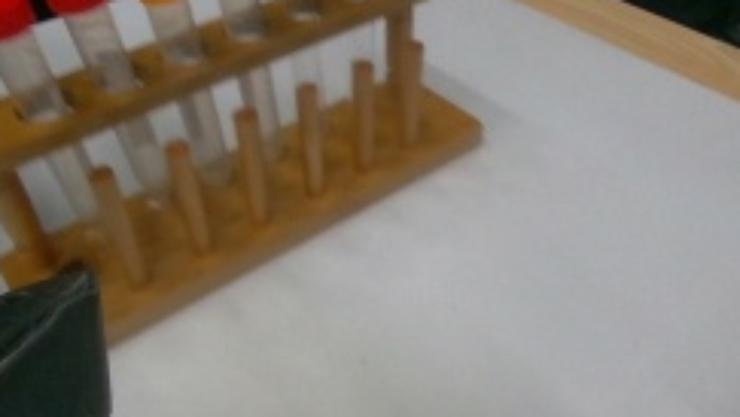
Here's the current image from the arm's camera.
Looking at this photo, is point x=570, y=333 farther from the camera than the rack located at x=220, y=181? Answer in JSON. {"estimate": false}
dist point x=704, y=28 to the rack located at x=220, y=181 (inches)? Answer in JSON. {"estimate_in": 63.8}
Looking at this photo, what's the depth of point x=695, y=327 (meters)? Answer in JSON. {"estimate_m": 0.275}
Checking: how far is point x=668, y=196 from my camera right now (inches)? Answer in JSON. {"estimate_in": 13.3}
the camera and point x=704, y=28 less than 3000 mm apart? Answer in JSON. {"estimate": true}
